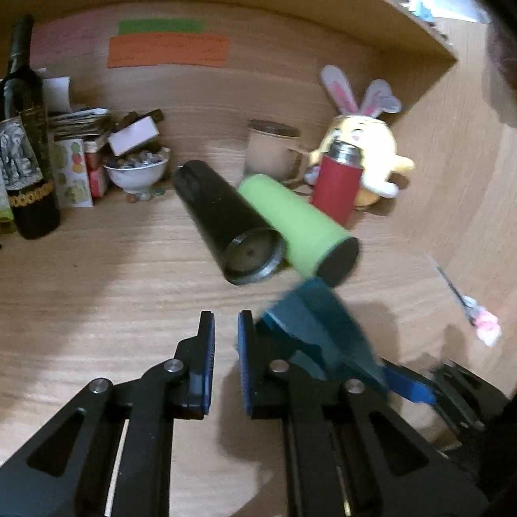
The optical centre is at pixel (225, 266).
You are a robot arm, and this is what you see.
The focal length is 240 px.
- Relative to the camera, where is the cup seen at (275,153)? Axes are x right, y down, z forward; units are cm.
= (7.6, -16.8, 36.1)
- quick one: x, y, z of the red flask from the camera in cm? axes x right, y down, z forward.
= (13.2, -8.6, 26.5)
